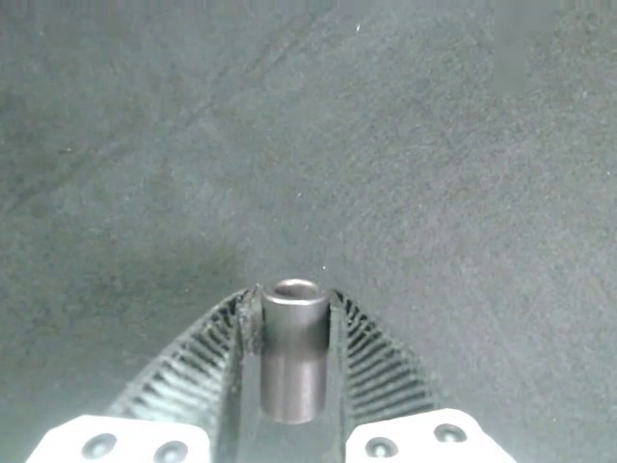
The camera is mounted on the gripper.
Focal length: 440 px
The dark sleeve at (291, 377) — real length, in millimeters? ~42 millimeters.
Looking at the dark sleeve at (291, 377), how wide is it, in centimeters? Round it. ~2 centimeters.
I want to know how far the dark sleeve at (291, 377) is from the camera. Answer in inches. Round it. ~5 inches.
